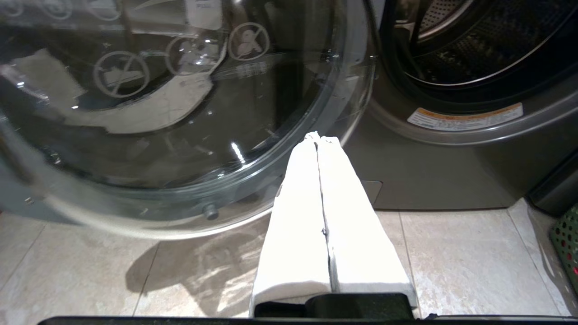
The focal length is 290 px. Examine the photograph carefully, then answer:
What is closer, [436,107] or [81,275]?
[436,107]

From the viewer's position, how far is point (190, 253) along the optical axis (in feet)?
2.641

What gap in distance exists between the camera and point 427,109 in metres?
0.584

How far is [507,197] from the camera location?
822 mm

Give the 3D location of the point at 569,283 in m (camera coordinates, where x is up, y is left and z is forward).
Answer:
(-0.303, -0.721, 0.739)

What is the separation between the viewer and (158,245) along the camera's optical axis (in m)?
0.823

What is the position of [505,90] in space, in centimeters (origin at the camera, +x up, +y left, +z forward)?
(15.3, -45.5, 60.1)

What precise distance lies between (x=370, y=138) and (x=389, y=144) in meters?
0.051

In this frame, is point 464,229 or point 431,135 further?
point 464,229

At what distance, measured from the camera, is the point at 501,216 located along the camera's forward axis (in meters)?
0.866

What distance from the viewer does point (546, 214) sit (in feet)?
2.848

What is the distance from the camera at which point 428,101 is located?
570 millimetres

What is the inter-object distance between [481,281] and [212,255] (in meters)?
0.706

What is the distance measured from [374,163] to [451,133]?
17.8 cm

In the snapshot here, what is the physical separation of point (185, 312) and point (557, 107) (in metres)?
0.914

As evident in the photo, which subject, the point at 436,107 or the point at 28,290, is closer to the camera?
the point at 436,107

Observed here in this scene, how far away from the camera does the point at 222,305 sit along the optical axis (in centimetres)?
71.5
